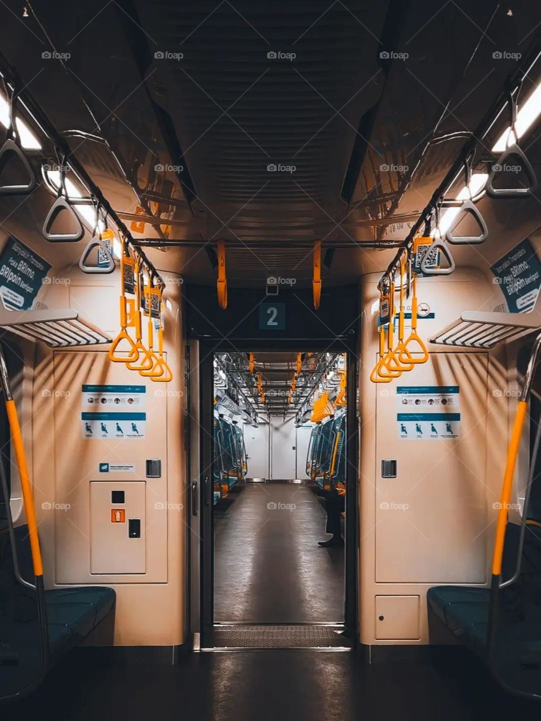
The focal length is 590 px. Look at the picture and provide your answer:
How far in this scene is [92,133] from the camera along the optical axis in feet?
8.32

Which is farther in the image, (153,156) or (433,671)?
(433,671)

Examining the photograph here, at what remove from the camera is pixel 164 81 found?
2.10 metres

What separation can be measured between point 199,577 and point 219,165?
3.62 m

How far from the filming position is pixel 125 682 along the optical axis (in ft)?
14.2

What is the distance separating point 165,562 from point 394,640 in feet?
6.35

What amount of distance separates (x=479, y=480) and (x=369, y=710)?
6.44ft

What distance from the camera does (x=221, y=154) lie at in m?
2.67

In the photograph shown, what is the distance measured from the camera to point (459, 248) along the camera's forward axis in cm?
432

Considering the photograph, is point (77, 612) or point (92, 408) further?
point (92, 408)

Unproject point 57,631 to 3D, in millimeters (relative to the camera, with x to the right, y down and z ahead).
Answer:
(-1291, 1643, 3576)

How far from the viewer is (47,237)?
7.32 feet

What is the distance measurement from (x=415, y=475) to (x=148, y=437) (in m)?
2.23

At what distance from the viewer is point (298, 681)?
14.1ft

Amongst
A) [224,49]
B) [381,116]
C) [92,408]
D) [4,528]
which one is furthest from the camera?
[92,408]

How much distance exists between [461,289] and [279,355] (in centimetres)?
445

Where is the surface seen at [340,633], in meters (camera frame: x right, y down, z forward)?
(0.62, 2.42, 5.23)

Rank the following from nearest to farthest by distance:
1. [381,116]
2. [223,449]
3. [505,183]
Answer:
[381,116]
[505,183]
[223,449]

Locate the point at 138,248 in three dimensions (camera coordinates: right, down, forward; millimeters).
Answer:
(-801, -681, 3590)

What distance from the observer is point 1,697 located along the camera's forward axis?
2.99 m

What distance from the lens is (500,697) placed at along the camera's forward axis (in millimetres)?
4039

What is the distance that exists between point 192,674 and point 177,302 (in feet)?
9.62

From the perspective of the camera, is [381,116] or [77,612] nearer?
[381,116]
